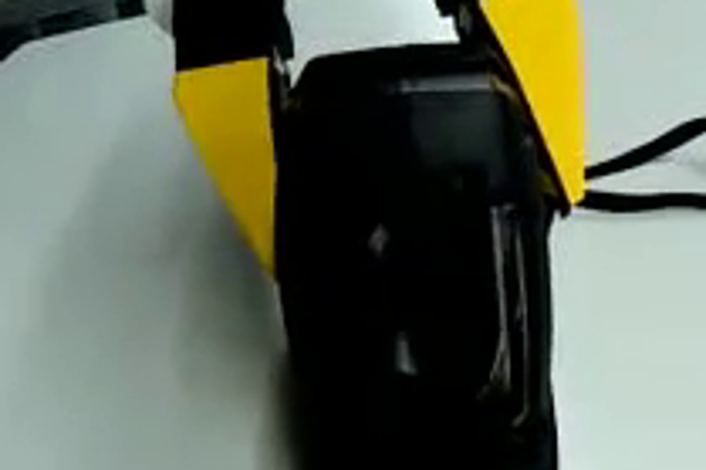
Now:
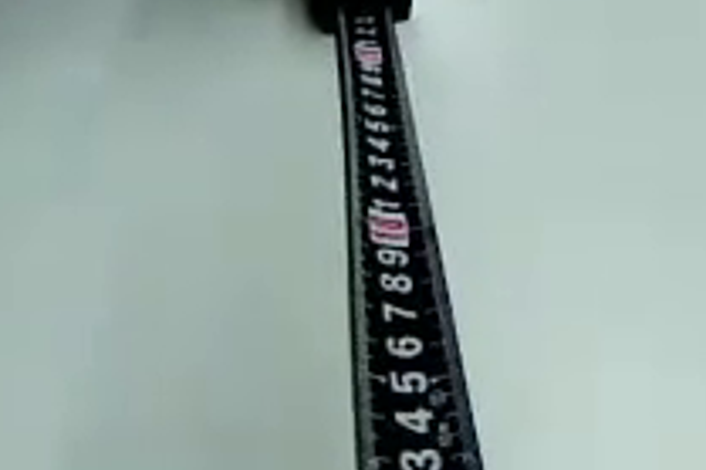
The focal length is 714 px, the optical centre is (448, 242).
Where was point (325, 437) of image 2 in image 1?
out of view
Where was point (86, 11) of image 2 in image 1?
out of view
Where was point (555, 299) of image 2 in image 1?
out of view
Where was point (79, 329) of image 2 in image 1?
out of view
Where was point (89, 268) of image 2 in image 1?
out of view
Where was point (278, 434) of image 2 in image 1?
out of view
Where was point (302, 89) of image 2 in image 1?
out of view
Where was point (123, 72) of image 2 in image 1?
out of view
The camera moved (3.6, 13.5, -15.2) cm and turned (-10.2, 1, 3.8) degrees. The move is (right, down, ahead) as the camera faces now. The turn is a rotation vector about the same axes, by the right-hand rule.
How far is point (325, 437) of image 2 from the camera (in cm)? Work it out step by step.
Same point in image 1: out of view, so can't triangulate
Depth by eye ≈ 15.5 cm
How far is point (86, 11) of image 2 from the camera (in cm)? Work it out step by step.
Same point in image 1: out of view, so can't triangulate
Depth by eye ≈ 36.0 cm
